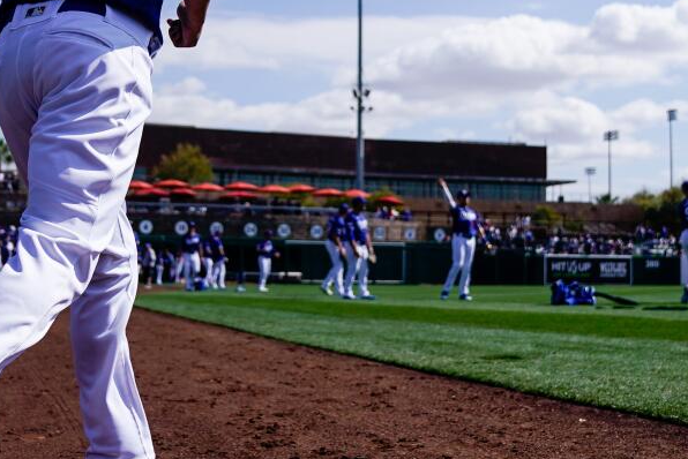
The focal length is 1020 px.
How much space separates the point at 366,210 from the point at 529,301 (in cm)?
3730

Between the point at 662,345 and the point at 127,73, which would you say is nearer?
the point at 127,73

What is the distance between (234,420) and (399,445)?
95 cm

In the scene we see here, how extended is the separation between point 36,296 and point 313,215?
42450 mm

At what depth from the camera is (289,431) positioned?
14.1ft

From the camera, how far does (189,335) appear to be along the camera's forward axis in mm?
10113

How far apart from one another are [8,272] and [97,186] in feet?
1.07

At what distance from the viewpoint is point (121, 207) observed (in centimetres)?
264

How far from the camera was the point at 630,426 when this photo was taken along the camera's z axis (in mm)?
4488

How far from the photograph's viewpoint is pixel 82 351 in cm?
285

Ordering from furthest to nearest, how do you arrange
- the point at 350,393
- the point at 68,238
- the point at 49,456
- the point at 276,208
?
the point at 276,208, the point at 350,393, the point at 49,456, the point at 68,238

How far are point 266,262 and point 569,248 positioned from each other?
17000mm

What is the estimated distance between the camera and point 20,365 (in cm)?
703

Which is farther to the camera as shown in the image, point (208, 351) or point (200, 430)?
point (208, 351)

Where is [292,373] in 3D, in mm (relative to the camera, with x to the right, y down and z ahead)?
(-333, 913, 6613)

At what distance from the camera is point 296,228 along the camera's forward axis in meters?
44.1

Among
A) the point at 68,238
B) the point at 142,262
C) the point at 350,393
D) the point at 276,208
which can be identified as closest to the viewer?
the point at 68,238

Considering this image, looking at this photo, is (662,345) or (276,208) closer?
(662,345)

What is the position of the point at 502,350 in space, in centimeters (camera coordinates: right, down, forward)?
(124, 94, 818)

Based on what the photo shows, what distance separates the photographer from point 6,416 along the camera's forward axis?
4760 millimetres

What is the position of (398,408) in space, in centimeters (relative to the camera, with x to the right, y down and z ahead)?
(26, 86, 501)

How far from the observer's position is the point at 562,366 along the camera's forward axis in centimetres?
691

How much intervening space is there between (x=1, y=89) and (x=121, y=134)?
0.35 metres
